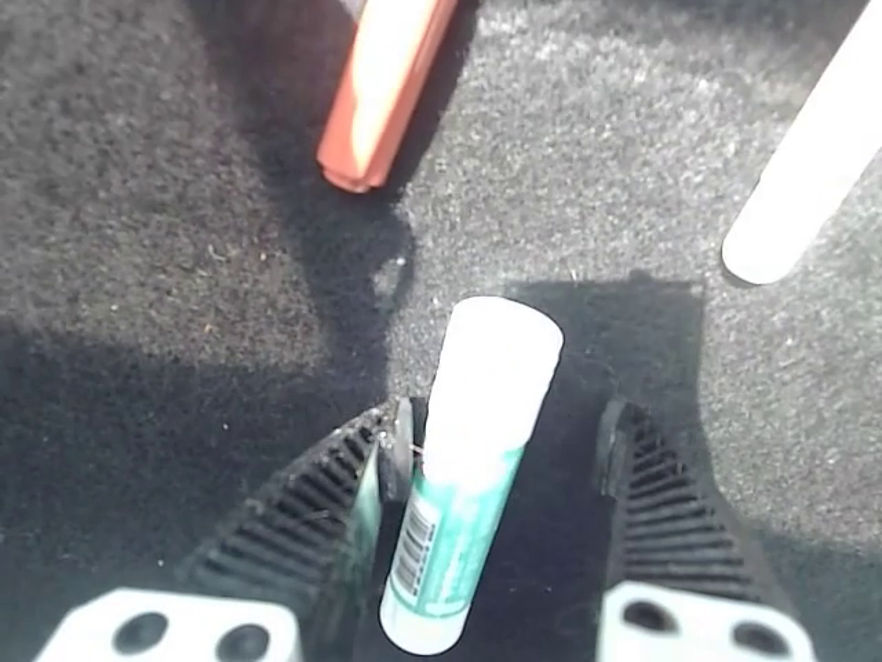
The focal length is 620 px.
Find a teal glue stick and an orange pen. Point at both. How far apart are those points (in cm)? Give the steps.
Teal glue stick: pixel (469, 457), depth: about 11.5 cm
Orange pen: pixel (387, 83), depth: about 9.9 cm
Difference across the image: about 6.4 cm
Depth difference = 11.5 - 9.9 = 1.6 cm
Distance = sqrt(difference across the image^2 + depth difference^2) = sqrt(6.4^2 + 1.6^2) = 6.6 cm
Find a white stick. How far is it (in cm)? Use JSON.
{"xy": [813, 166], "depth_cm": 10.6}
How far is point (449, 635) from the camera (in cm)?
13.8
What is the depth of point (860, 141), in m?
0.105
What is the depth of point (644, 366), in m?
0.127
